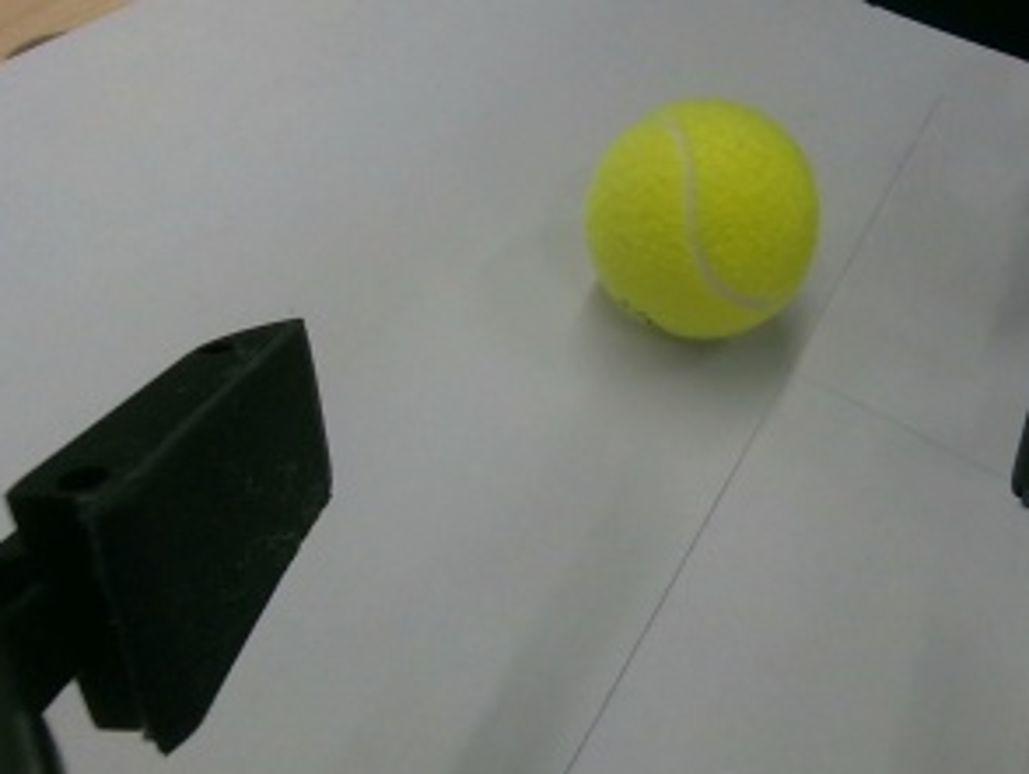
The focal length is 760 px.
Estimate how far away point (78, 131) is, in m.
0.26
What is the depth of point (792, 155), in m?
0.20
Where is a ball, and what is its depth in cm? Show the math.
Position in the image: (705, 218)
Endpoints: (701, 99), (701, 337)
Span in pixels = 337 - 99 = 238 px
Physical span ≈ 6.3 cm
Distance from the camera = focal length · physical span / span in pixels = 760 · 6.3 / 238 = 20.1 cm
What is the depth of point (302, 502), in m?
0.09
